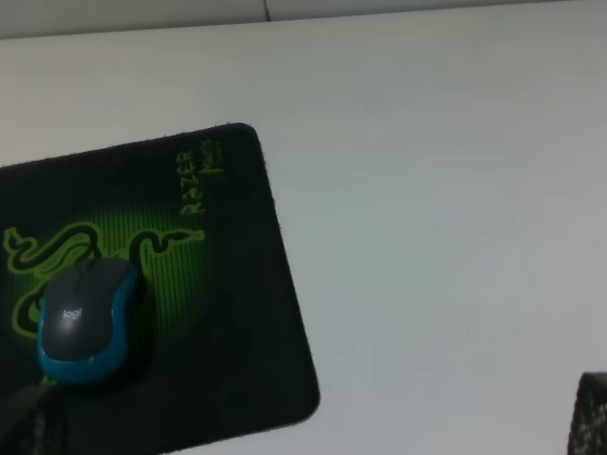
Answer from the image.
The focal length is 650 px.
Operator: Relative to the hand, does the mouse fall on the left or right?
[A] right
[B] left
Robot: B
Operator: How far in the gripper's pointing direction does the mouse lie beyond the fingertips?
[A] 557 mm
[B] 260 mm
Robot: B
